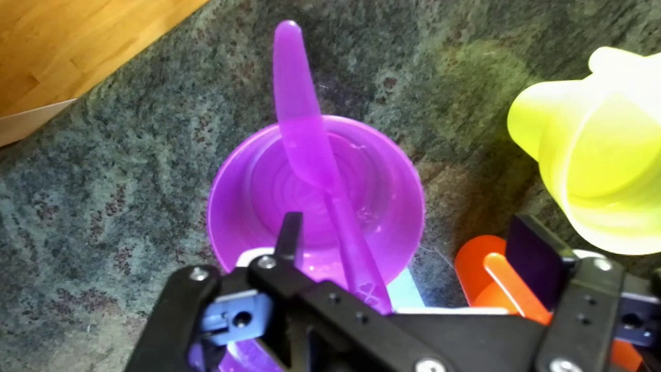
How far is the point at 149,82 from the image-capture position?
0.979ft

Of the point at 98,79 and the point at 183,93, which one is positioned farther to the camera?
the point at 98,79

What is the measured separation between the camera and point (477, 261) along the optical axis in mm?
331

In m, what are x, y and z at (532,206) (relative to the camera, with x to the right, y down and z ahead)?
(0.190, 0.018, 0.362)

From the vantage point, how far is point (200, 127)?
1.030 ft

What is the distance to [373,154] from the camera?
23.9 centimetres

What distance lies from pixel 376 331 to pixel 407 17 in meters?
0.273

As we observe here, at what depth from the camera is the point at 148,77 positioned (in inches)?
11.70

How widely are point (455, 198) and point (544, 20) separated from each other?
16.1cm

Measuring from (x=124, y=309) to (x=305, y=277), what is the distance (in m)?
0.347

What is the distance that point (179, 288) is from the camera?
10.1 centimetres

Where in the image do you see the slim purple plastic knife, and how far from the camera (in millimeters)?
(317, 166), 190 millimeters

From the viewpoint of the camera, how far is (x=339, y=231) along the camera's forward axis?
0.207m

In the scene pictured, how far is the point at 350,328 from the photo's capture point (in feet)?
0.267

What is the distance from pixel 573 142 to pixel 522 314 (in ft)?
0.360

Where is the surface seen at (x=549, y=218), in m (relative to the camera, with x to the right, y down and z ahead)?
(0.210, 0.030, 0.368)

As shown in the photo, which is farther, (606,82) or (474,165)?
(474,165)

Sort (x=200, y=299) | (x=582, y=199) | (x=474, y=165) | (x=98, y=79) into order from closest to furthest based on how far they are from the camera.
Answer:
(x=200, y=299)
(x=582, y=199)
(x=474, y=165)
(x=98, y=79)
